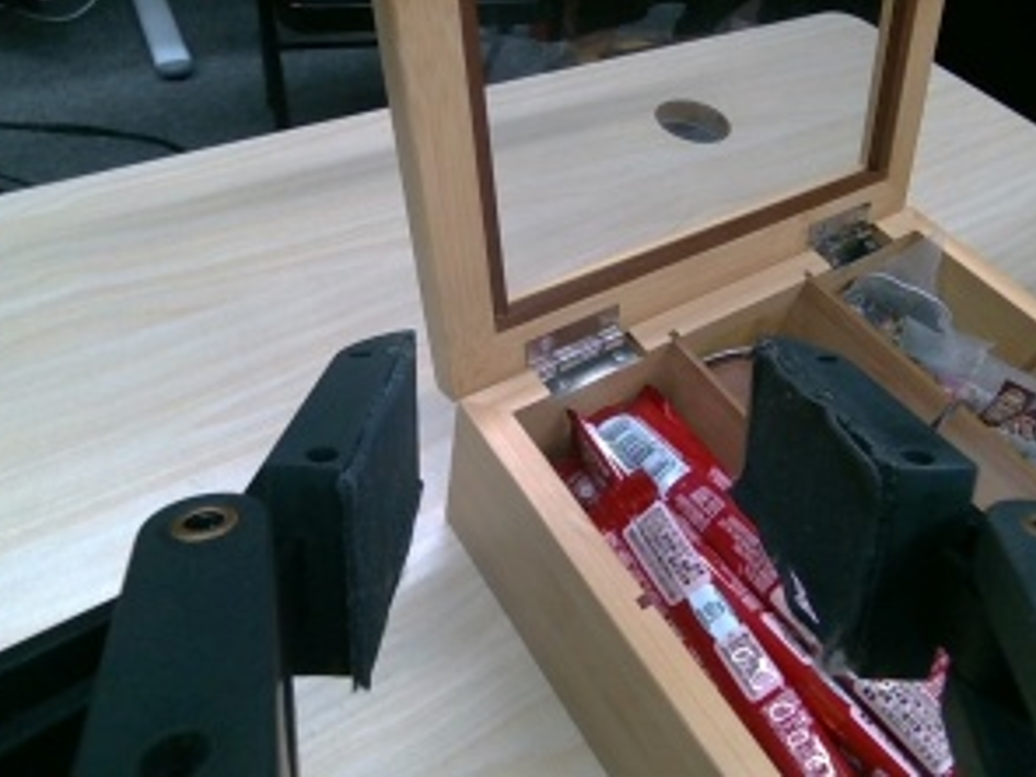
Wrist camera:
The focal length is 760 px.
In the image, going from the lid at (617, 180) to the hinge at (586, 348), is the direction up or down?
1. up 2. down
Answer:
2
Is the hinge thinner than 0.8cm in width?
1. Yes 2. No
Answer:
2
